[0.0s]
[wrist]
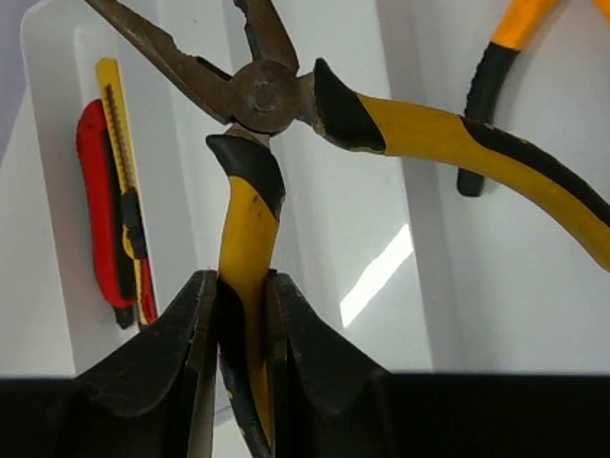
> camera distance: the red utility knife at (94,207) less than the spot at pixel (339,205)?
no
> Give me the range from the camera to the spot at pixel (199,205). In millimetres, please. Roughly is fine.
Maybe 343 millimeters.
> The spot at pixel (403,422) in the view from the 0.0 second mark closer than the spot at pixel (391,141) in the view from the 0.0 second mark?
yes
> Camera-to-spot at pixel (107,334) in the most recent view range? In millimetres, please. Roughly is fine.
The spot at pixel (107,334) in the most recent view sits about 404 millimeters away.
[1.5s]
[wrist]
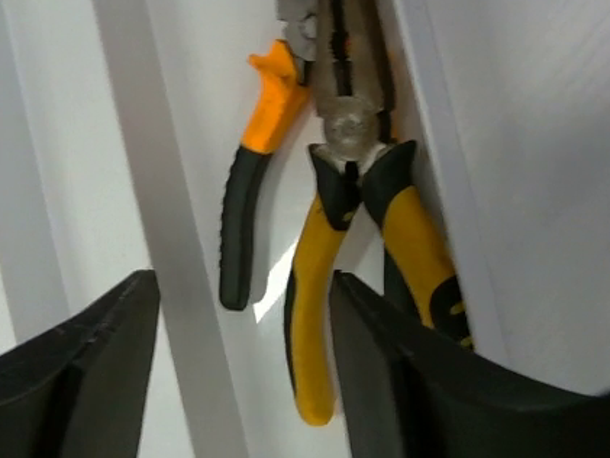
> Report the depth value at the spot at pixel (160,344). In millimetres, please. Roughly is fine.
It's roughly 227 millimeters from the lens.
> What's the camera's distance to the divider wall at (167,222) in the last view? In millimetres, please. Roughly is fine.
Depth: 204 millimeters.
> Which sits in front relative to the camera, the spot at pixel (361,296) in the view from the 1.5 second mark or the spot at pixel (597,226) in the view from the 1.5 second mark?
Looks like the spot at pixel (361,296) in the view from the 1.5 second mark.
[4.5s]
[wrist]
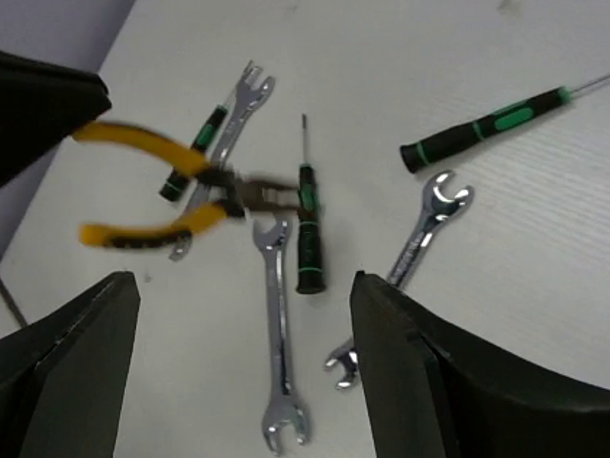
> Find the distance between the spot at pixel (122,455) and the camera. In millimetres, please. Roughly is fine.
It's roughly 456 millimeters from the lens.
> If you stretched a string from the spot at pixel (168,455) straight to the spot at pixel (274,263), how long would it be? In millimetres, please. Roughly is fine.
166 millimeters
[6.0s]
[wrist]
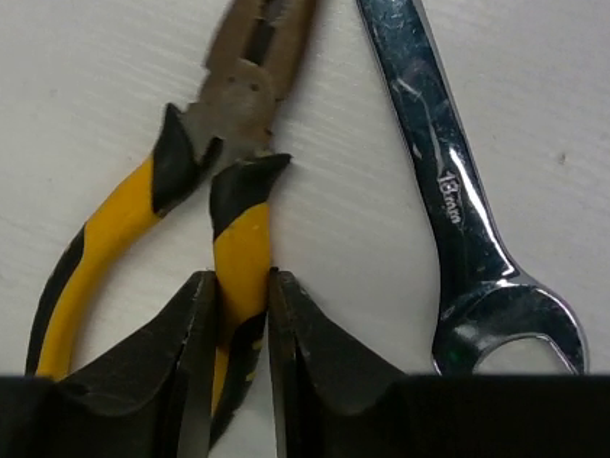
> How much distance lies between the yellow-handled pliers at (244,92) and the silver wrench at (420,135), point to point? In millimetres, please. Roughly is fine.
About 43 millimeters apart.
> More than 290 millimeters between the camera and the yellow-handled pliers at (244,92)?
no
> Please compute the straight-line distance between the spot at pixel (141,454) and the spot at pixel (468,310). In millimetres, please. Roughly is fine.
Close to 109 millimeters.
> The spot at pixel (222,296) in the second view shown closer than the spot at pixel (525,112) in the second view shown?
no
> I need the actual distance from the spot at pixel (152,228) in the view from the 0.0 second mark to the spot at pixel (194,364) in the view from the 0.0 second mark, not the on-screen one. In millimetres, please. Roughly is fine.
Just about 249 millimeters.
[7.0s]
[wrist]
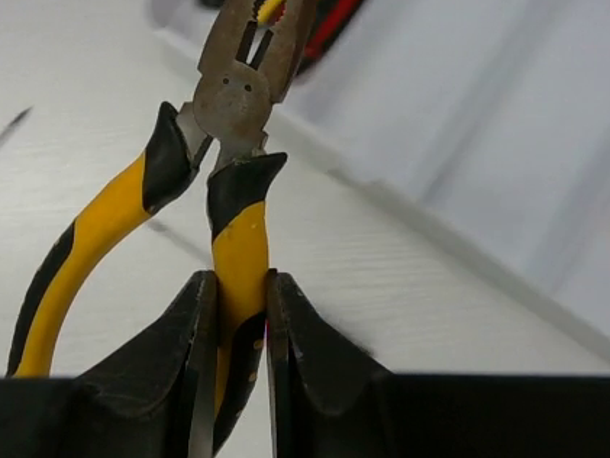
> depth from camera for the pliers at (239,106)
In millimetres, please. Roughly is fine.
I'd estimate 127 millimeters.
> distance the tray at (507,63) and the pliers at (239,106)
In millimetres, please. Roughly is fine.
Around 268 millimeters.
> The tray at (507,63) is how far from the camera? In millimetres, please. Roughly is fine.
It's roughly 348 millimeters from the lens.
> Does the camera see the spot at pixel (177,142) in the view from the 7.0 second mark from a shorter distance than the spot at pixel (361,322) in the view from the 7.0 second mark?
yes
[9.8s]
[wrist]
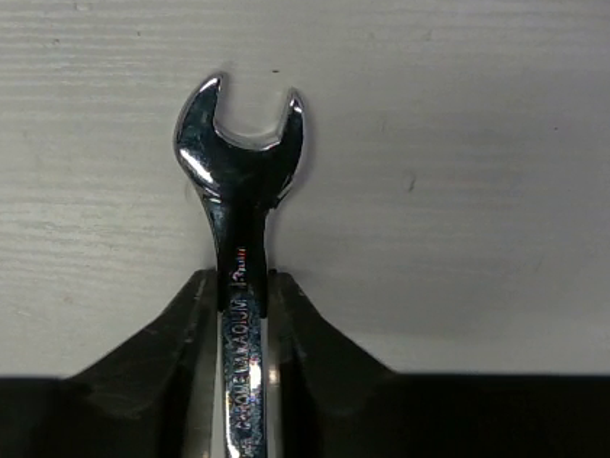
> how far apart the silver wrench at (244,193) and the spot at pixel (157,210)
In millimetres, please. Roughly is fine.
About 23 millimeters.
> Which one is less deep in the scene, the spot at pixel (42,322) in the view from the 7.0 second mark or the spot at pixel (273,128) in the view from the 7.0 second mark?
The spot at pixel (42,322) in the view from the 7.0 second mark.
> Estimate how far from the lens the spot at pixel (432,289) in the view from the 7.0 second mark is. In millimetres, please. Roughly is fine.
The spot at pixel (432,289) in the view from the 7.0 second mark sits about 330 millimeters away.
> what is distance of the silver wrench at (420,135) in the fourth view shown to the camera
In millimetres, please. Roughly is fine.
That's 138 millimeters.
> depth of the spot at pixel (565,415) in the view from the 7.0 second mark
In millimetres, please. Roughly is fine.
Around 34 millimeters.
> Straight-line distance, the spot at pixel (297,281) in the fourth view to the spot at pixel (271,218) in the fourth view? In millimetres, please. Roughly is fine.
Somewhere around 19 millimeters.
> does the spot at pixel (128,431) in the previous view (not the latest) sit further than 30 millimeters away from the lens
yes
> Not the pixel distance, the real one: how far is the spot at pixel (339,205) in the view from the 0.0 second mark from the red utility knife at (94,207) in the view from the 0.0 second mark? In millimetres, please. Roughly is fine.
185 millimeters
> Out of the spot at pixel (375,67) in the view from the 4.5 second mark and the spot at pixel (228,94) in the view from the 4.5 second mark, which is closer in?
The spot at pixel (375,67) in the view from the 4.5 second mark is closer to the camera.
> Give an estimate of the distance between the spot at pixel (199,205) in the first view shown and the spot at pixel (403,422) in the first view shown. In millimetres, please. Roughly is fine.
About 318 millimeters, straight-line.
